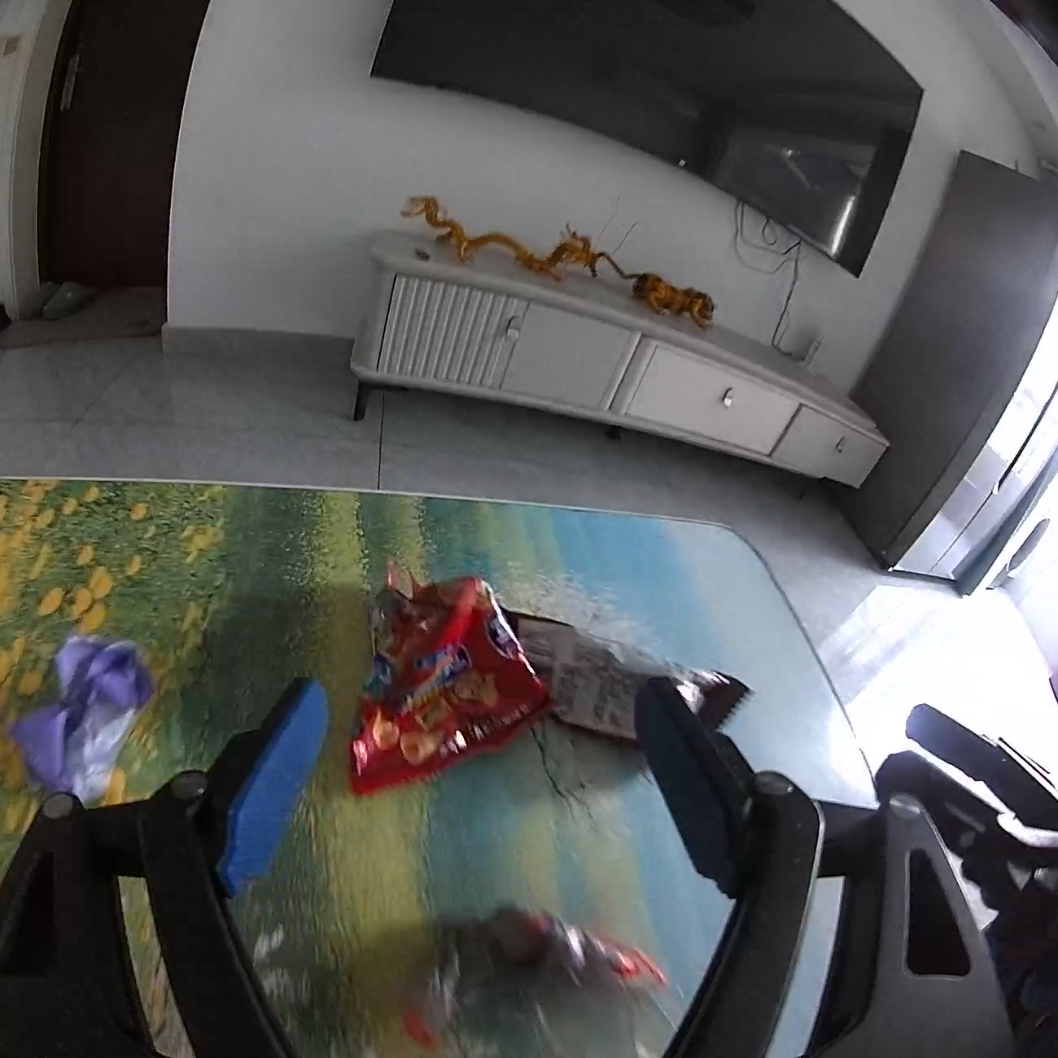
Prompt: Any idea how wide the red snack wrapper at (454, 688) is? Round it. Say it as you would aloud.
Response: seven centimetres

